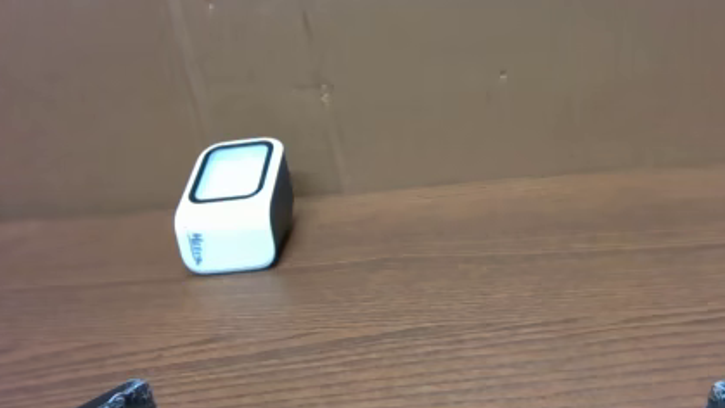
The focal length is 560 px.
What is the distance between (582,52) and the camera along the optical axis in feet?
1.793

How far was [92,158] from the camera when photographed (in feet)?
2.354

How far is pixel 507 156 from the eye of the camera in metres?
0.608

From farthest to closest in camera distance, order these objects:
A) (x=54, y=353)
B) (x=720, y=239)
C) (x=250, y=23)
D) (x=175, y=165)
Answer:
(x=175, y=165)
(x=250, y=23)
(x=54, y=353)
(x=720, y=239)

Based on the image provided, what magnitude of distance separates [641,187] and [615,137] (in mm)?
66

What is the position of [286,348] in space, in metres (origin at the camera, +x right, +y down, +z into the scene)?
(-0.054, 0.105, 0.416)

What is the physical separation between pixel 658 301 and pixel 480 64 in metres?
0.303

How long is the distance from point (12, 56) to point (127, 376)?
0.447 meters

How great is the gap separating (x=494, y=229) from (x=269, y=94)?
29.2 cm

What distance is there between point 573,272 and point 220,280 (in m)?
0.311

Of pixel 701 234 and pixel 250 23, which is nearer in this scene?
pixel 701 234

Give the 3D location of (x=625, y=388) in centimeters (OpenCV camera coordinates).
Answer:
(15.6, 10.9, 31.6)

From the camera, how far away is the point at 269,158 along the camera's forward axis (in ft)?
1.838

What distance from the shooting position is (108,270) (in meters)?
0.590

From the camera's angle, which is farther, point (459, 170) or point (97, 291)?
point (459, 170)

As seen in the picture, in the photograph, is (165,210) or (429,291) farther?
(165,210)

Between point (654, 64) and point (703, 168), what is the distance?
123 mm

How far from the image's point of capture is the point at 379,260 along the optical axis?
50.6cm

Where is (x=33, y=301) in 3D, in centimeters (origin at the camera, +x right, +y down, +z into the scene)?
(-30.4, 9.1, 55.7)

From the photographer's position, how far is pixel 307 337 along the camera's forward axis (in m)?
0.423

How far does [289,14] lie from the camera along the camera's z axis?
0.592m

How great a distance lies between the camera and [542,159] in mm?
602

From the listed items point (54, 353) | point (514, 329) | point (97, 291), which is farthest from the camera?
point (97, 291)
